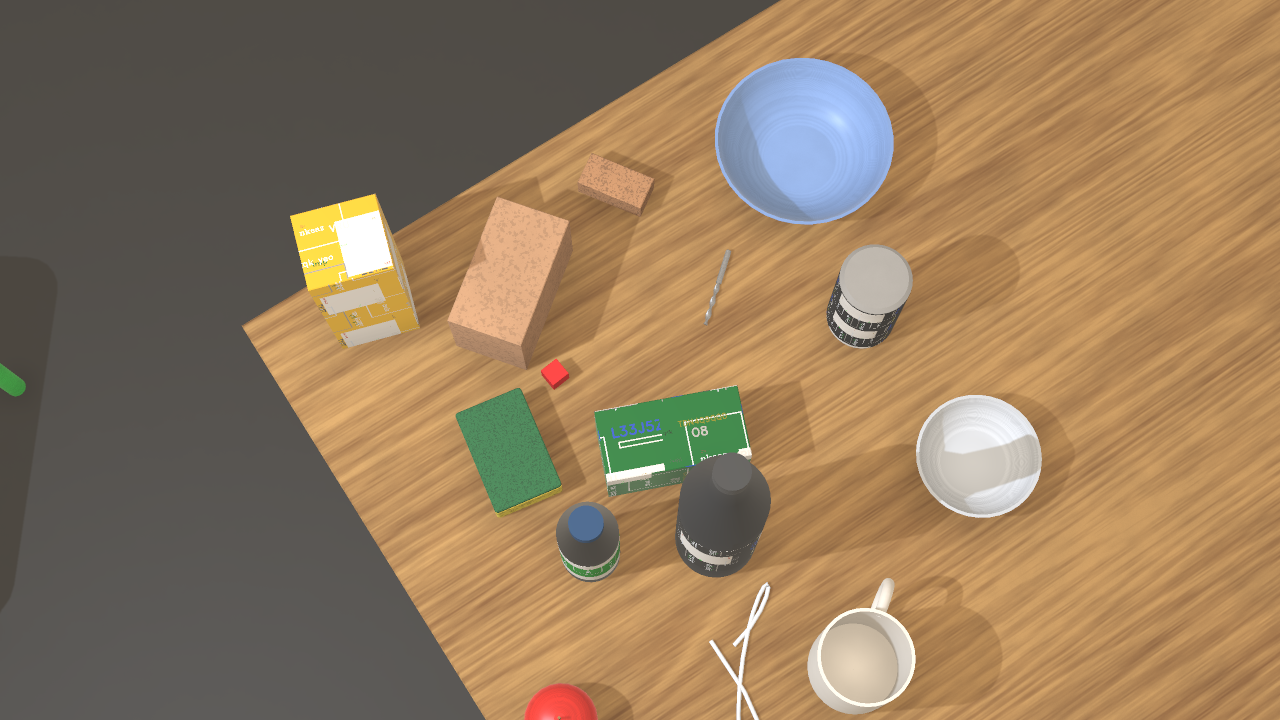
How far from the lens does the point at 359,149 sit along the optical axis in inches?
107.20

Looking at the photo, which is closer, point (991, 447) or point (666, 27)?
point (991, 447)

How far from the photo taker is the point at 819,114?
5.707 ft

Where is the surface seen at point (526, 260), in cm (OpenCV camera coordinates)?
(-10.5, -9.2, 161.6)

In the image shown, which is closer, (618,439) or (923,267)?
(618,439)

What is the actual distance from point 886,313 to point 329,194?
4.419ft

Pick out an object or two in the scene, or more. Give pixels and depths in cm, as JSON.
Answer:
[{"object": "sponge", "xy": [509, 452], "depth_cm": 162.5}]

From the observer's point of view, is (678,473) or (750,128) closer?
(678,473)

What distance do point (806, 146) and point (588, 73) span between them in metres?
1.078

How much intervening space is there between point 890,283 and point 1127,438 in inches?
11.43

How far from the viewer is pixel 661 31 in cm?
277.6

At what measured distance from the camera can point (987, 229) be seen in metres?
1.716

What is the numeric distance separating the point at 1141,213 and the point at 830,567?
1.542 ft

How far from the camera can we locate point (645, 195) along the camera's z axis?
5.568 feet

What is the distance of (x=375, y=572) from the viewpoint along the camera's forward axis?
8.363ft

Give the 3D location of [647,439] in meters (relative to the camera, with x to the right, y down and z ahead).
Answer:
(0.007, 0.072, 1.586)

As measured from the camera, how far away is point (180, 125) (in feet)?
8.967

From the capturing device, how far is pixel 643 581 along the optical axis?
162.5cm
